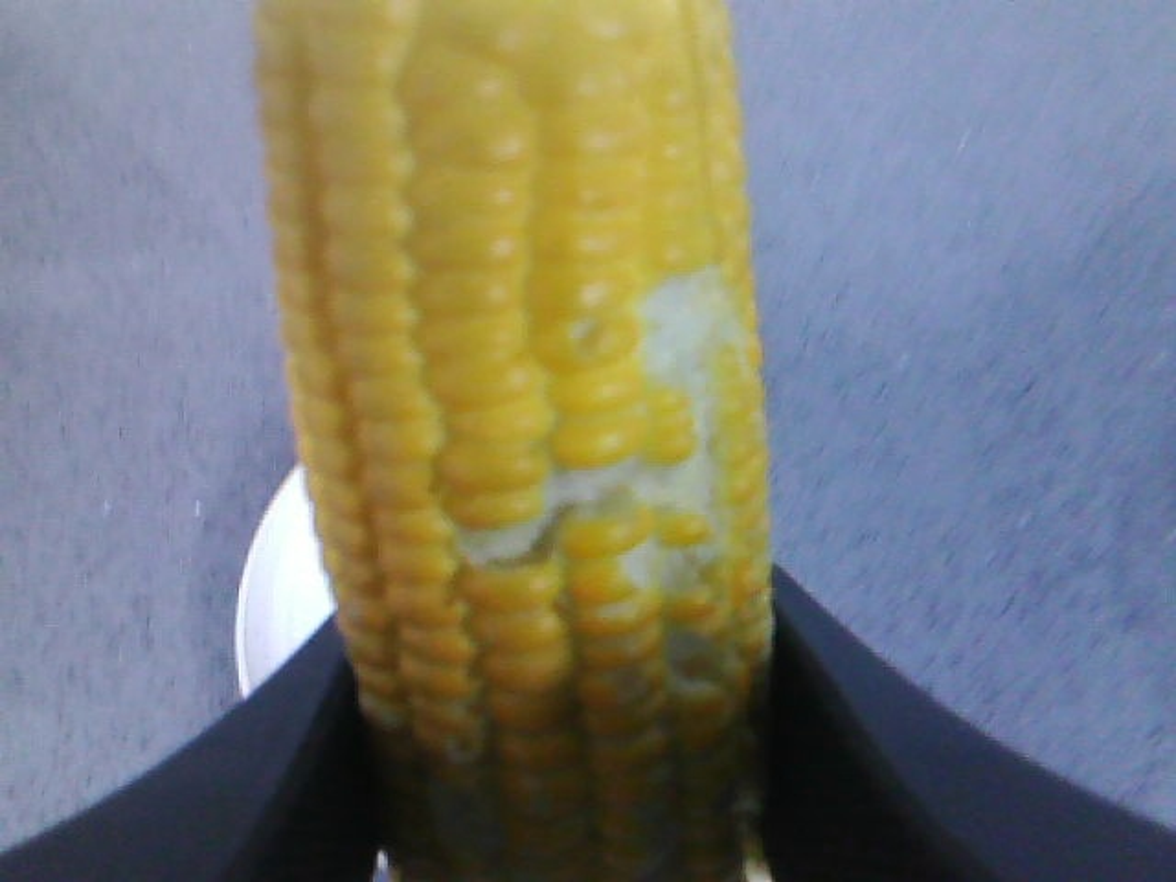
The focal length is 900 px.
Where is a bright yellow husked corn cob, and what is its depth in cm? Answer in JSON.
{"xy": [508, 210], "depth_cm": 7.5}
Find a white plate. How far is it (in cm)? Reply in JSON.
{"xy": [283, 598], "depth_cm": 35.6}
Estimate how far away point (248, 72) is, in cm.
46.5
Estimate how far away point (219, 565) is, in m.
0.380
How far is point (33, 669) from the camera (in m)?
0.368
